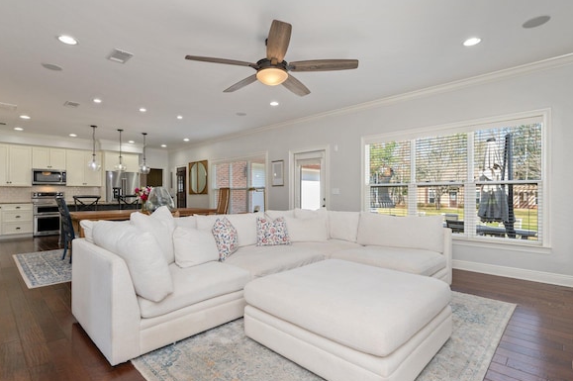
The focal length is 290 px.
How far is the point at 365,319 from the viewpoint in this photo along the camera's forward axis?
1625 mm

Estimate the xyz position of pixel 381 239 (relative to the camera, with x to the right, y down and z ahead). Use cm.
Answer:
(120, 63, 381)

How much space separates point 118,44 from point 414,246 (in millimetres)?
4005

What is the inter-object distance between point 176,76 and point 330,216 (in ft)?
9.54

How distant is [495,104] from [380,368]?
4.00 m

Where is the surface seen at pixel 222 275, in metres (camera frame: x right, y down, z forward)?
(-0.55, 0.72, 2.48)

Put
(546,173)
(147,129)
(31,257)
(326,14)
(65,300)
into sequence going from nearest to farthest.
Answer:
(326,14), (65,300), (546,173), (31,257), (147,129)

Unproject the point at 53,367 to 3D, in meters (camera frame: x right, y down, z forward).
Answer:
(-1.50, 1.14, 1.88)

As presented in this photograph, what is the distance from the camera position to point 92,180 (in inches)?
337

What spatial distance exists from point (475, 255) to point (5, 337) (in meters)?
5.27

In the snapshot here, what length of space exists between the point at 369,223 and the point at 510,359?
2.07 m

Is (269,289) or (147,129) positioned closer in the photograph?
(269,289)

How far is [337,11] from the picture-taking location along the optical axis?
2.51 m

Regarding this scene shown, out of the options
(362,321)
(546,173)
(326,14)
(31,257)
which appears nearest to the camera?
(362,321)

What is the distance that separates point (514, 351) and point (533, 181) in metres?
2.59

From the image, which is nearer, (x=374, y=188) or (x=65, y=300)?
(x=65, y=300)

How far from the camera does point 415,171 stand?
16.0ft

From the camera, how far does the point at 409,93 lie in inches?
185

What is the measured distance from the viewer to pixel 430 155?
15.4ft

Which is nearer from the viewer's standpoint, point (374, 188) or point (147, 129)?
point (374, 188)

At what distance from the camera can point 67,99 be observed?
476cm

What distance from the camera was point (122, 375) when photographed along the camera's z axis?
1818mm

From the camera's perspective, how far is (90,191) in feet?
28.7
